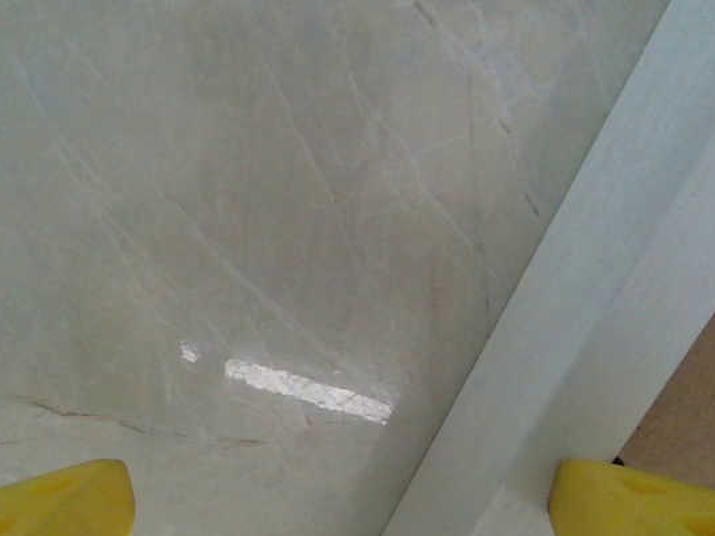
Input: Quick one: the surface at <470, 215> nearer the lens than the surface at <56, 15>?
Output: No.
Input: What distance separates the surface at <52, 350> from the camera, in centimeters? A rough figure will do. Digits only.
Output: 10
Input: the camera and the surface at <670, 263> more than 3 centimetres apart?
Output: Yes.
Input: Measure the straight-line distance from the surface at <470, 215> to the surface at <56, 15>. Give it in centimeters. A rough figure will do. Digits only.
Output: 7
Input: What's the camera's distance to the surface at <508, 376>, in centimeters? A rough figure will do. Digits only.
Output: 10
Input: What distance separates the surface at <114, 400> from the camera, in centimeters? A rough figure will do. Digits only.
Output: 10
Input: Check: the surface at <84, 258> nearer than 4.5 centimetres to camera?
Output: No.
